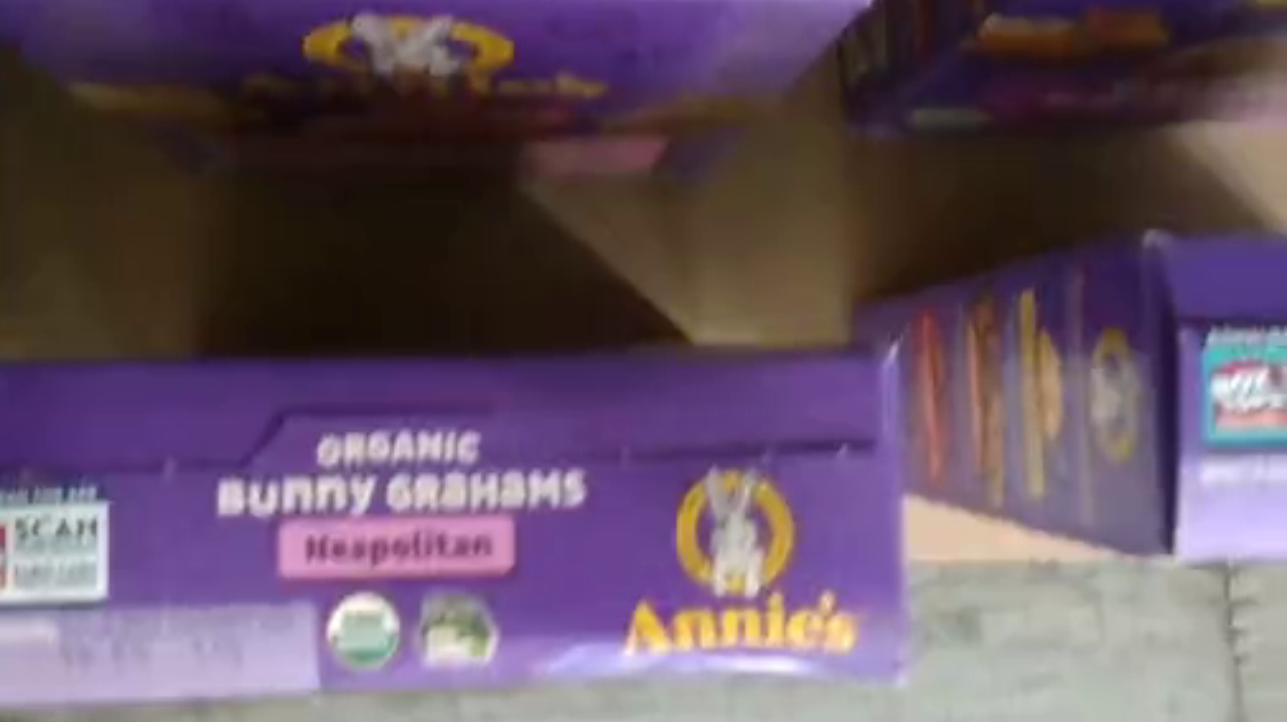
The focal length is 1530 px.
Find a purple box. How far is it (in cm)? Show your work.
Pixel: (214, 530)
Endpoints: (396, 361), (401, 687)
Size in the image = √((401 - 396)² + (687 - 361)²) = 326 px
True size ≈ 4.3 cm
Distance = focal length · true size / size in the image = 1530 · 4.3 / 326 = 20.2 cm
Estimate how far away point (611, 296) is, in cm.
41.1
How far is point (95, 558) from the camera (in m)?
0.205
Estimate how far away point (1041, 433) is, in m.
0.259
